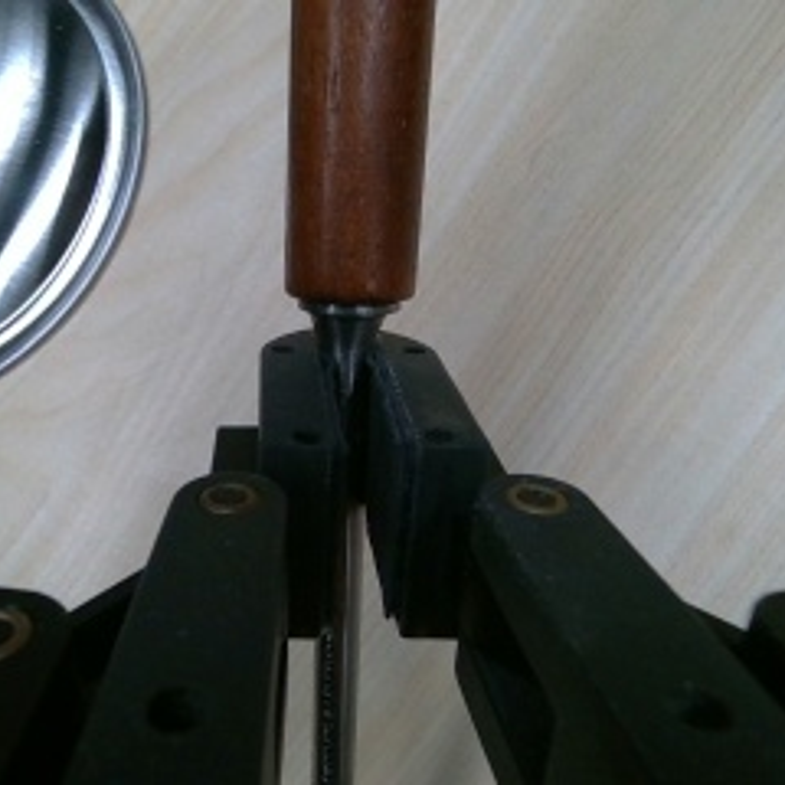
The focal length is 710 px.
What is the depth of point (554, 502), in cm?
7.5
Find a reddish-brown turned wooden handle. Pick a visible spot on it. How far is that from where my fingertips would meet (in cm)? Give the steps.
Where the fingertips would meet: at (358, 405), depth ≈ 11.2 cm
Reddish-brown turned wooden handle: at (364, 40), depth ≈ 8.5 cm
Ahead = object depth − fingertip depth = 8.5 − 11.2 = -2.7 cm
Right of the fingertips ≈ -0.1 cm
Down from the fingertips ≈ -4.4 cm
Distance = √(ahead² + right² + down²) = √((-2.7)² + (-0.1)² + (-4.4)²) = 5.2 cm
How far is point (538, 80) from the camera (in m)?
0.171
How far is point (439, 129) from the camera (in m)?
0.174
